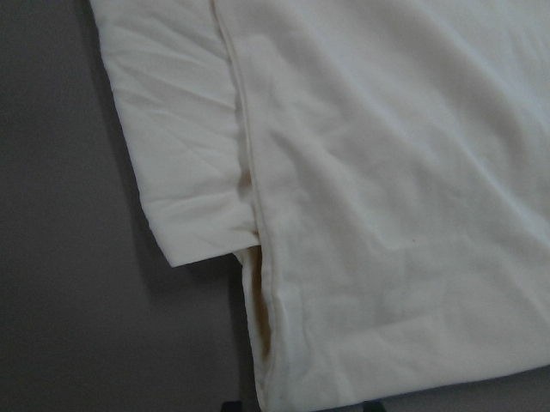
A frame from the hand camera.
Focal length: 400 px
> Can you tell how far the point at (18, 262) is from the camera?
0.15 m
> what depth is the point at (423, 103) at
0.21 m
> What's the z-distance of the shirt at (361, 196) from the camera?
0.18 m
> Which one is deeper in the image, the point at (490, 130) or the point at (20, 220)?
the point at (490, 130)
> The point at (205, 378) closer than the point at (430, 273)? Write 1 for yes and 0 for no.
1
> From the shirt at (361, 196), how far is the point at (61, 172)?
0.13 m
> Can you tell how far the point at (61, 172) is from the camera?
0.16 m
